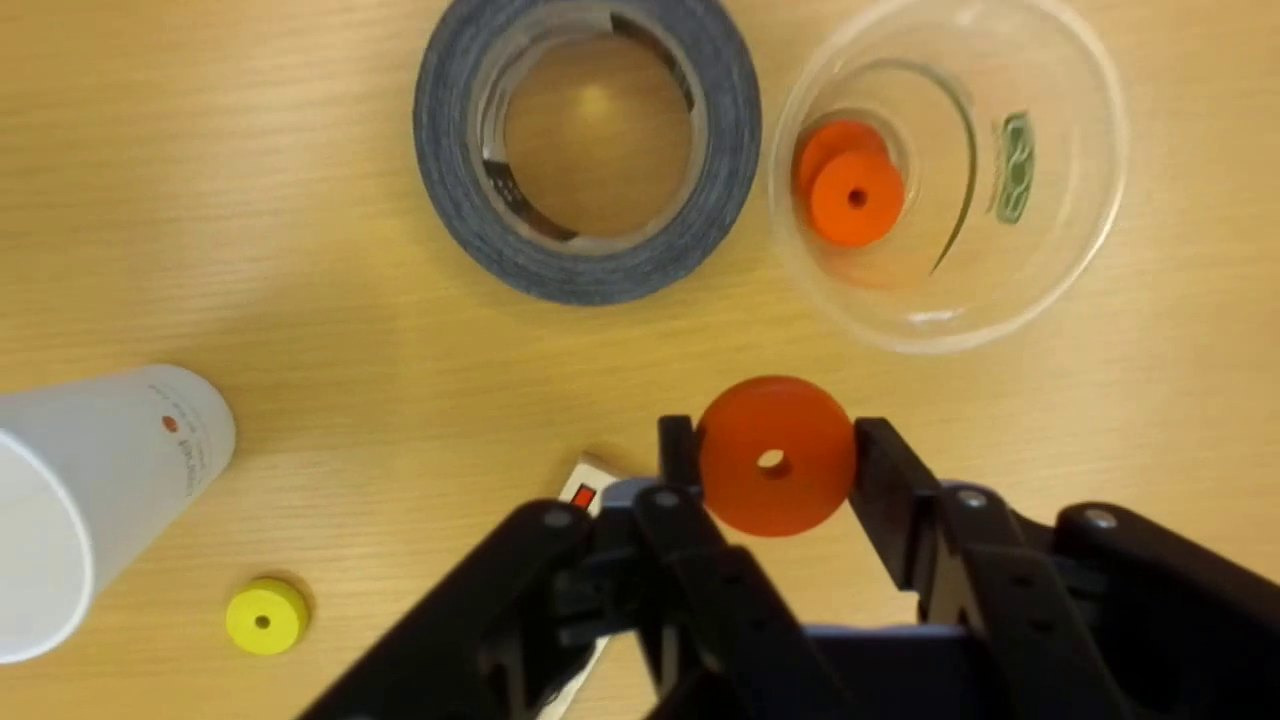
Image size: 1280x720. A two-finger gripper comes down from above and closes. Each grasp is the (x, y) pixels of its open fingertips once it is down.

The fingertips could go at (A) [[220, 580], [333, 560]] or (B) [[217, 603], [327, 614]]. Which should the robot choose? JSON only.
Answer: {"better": "B", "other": "slips"}

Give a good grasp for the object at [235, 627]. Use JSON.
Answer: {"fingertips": [[215, 619], [328, 602]]}

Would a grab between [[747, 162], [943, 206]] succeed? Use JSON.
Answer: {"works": false, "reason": "blocked"}

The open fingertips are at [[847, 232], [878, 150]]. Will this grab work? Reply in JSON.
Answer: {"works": false, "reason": "too_narrow"}

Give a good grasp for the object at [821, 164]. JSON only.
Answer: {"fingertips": [[827, 269], [834, 95]]}

